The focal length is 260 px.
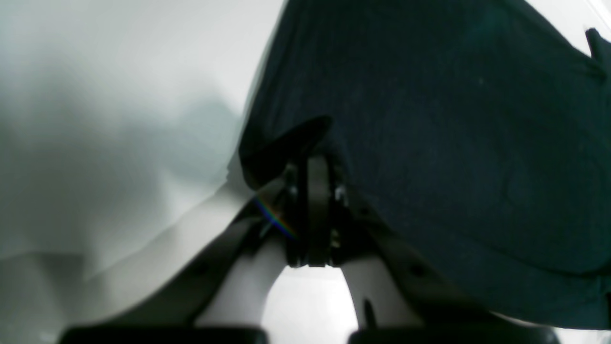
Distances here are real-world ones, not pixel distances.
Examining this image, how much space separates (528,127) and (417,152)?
160 mm

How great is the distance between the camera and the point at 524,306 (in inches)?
8.70

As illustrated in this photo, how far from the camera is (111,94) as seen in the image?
0.153 m

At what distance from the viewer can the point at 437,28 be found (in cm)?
25.1

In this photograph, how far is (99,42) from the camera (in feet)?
0.505

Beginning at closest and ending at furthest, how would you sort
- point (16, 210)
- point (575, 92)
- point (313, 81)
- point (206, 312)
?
point (206, 312) < point (16, 210) < point (313, 81) < point (575, 92)

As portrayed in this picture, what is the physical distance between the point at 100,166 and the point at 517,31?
0.406 meters

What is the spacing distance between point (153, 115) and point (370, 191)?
0.499 ft

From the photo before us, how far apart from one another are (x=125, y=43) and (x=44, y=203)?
103 millimetres

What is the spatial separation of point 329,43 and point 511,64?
0.212 m

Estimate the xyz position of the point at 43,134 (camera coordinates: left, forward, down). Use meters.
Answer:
(0.147, 0.140, -0.022)

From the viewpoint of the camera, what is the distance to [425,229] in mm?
201

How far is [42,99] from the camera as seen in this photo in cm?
14.0

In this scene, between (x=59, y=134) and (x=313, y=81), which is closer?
(x=59, y=134)

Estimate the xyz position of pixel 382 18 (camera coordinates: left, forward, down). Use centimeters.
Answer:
(-6.5, 23.3, -14.1)

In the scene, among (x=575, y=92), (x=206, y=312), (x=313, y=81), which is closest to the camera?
(x=206, y=312)

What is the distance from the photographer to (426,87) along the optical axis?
0.240 m

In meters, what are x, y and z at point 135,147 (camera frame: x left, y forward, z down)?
(0.104, 0.154, -0.016)

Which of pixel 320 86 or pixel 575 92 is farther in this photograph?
pixel 575 92

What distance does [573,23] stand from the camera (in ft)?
1.055

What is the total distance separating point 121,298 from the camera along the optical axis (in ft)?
0.477

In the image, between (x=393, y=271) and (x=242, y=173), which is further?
(x=242, y=173)

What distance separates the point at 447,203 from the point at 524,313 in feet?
0.400
